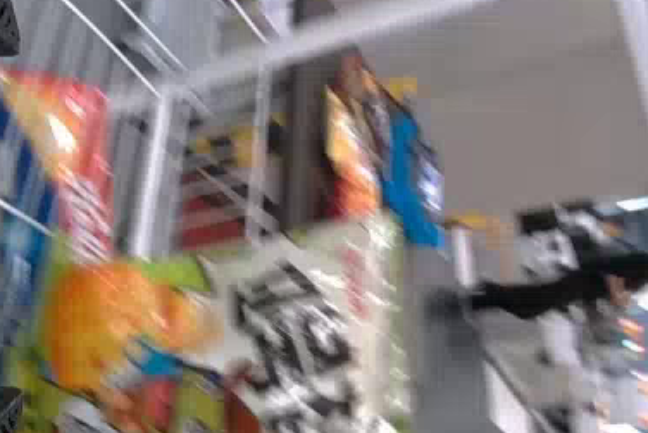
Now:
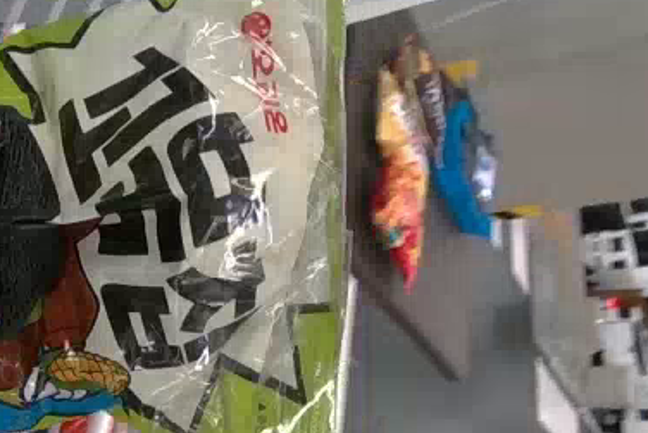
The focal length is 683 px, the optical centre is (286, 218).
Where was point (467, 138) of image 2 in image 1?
[412, 152]
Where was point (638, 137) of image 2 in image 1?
[570, 143]
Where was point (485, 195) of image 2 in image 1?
[431, 206]
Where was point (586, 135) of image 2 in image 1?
[522, 143]
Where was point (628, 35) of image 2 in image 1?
[555, 48]
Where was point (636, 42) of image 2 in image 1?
[563, 54]
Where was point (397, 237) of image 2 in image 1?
hidden
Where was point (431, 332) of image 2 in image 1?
hidden
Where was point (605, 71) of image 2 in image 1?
[536, 82]
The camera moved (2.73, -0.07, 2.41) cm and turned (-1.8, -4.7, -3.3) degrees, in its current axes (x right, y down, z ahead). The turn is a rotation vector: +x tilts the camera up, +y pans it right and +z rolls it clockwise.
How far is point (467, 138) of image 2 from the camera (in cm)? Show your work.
Match in image 1: (412, 152)
Lens distortion: small
Without the rotation = (412, 152) rotated by (1.8, 4.7, 3.3) degrees = (476, 138)
Disparity in x = 476 - 467 = 9 px, too small to triangulate
Depth: about 165.9 cm
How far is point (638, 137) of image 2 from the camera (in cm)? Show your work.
Match in image 1: (570, 143)
Lens distortion: small
Without the rotation = (570, 143) rotated by (1.8, 4.7, 3.3) degrees = (644, 137)
Disparity in x = 644 - 638 = 6 px, too small to triangulate
Depth: about 197.6 cm
